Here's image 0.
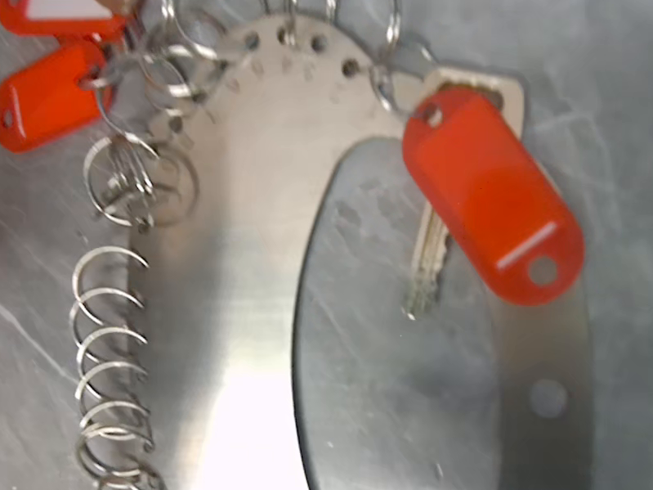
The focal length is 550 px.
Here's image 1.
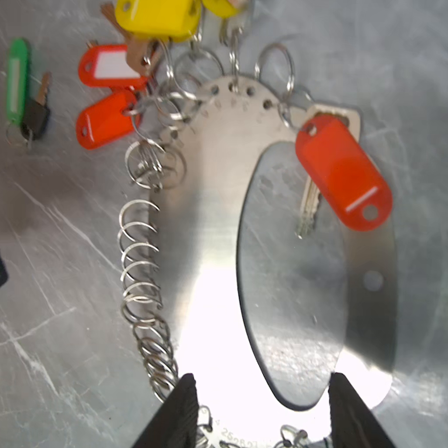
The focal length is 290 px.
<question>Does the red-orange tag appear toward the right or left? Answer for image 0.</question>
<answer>Right.</answer>
